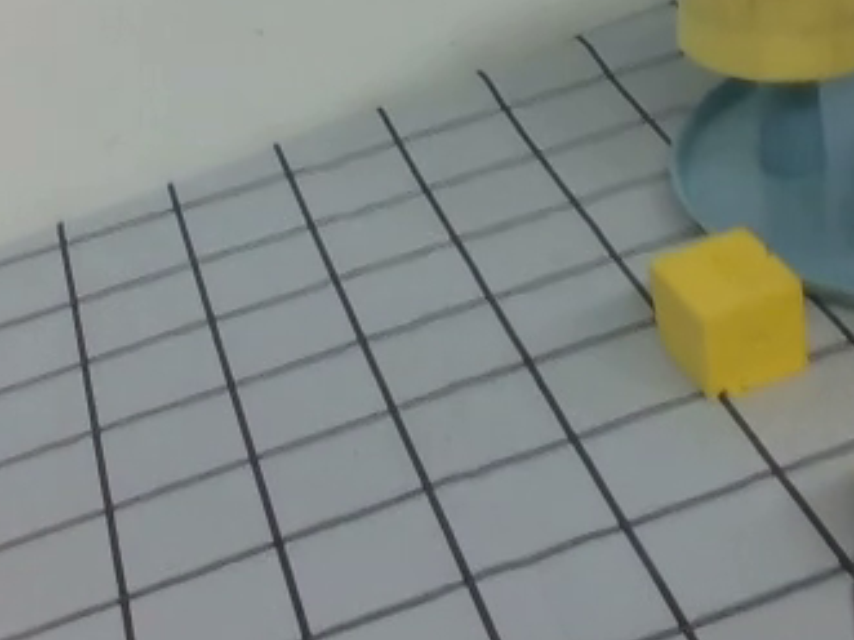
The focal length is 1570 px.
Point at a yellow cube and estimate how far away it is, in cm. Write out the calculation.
Pixel: (728, 300)
Edge pixels: (710, 236), (751, 385)
Size in the image = √((751 − 710)² + (385 − 236)²) = 155 px
Real size ≈ 4.8 cm
Distance from the camera = focal length × real size ÷ size in the image = 1570 × 4.8 ÷ 155 = 48.6 cm
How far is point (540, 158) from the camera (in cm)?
62.9
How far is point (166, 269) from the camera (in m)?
0.605
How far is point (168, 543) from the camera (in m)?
0.474
